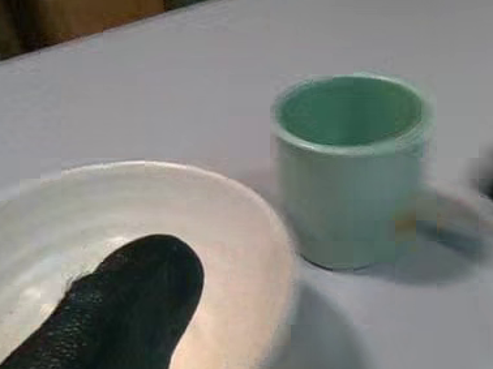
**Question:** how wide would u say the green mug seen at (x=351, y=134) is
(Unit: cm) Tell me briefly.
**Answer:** The estimated width of the green mug seen at (x=351, y=134) is 6.9 cm.

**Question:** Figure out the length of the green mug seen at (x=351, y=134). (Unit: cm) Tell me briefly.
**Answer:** The longest visible dimension of the green mug seen at (x=351, y=134) is 10.2 cm.

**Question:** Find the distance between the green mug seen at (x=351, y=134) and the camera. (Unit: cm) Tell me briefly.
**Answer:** The camera is separated from the green mug seen at (x=351, y=134) by 30.5 cm.

